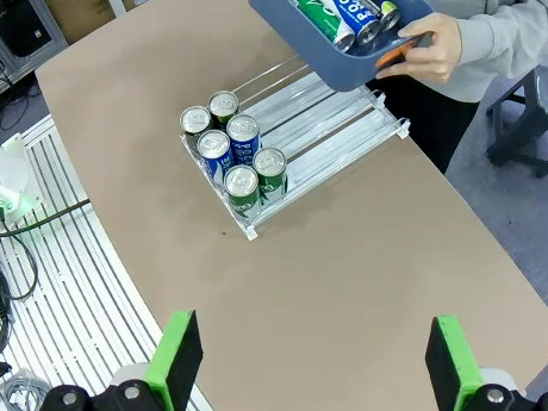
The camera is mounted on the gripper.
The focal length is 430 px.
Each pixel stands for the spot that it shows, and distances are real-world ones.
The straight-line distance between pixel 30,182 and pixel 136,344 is 19 inches.
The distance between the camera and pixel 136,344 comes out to 33 inches.
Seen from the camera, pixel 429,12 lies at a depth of 23 inches.
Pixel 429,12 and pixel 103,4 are 73 inches apart.
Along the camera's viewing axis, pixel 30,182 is 37 inches out.
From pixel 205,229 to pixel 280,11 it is 16 inches.
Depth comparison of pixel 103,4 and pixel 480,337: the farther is pixel 103,4.
